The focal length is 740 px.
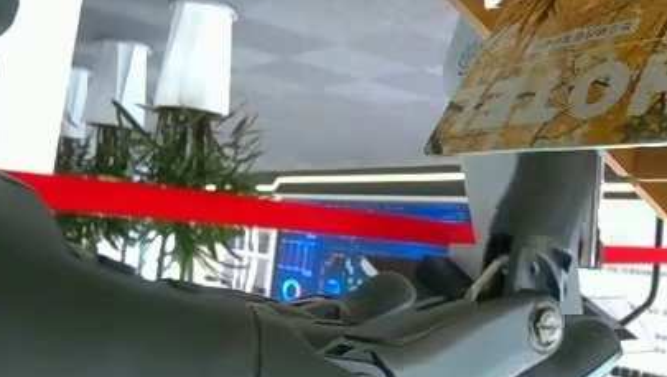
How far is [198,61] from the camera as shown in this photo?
298.3cm

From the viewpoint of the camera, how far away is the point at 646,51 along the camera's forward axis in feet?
0.314

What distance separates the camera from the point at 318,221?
1.380m

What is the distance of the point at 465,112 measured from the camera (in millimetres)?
125

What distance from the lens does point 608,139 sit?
0.299ft

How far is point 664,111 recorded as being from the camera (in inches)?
3.40

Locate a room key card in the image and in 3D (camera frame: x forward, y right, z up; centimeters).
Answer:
(611, 41), at (10.3, 4.1, 2.2)

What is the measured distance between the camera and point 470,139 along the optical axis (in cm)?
11.7

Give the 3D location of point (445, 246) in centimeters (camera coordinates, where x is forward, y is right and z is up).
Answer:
(149.2, 23.3, -11.8)

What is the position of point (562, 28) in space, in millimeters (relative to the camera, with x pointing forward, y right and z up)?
(116, 38, 26)

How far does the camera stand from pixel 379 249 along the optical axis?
1508mm
